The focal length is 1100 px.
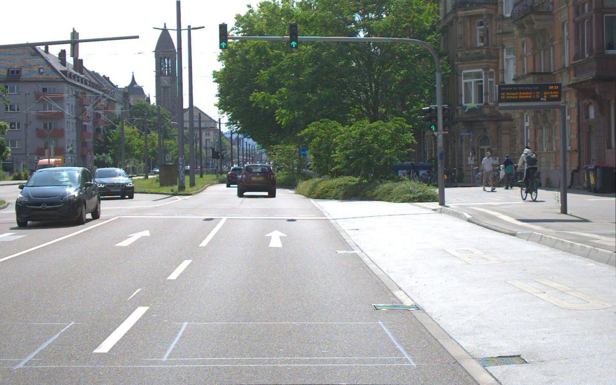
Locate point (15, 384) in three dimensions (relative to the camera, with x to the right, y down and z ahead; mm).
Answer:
(-2053, 1378, 7765)

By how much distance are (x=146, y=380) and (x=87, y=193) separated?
20.8 metres

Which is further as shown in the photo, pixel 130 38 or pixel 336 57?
pixel 336 57

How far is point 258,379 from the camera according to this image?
7.93 meters

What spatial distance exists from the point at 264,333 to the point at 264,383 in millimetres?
2306

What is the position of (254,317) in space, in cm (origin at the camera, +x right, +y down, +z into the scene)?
(-52, 130, 1121)

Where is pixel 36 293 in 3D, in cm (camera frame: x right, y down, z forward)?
(-326, 126, 1330)

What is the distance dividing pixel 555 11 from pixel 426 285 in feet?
129

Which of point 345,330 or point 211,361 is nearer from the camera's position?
point 211,361

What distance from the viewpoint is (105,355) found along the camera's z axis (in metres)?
8.86

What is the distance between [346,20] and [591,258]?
60.1m

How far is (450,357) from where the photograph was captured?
8855 millimetres

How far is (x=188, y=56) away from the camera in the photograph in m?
56.6

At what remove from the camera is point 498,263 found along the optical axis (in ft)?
53.4

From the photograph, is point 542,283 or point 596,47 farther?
point 596,47

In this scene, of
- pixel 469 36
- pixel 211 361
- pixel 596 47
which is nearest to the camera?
pixel 211 361

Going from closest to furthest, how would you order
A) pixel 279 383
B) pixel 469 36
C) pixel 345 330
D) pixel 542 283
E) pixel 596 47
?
pixel 279 383 < pixel 345 330 < pixel 542 283 < pixel 596 47 < pixel 469 36

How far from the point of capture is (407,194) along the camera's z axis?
132 ft

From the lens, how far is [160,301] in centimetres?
1252

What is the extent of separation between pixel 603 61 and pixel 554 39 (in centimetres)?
1267

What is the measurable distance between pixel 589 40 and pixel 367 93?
3537 cm

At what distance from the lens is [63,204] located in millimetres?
27841

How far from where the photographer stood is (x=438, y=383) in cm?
777
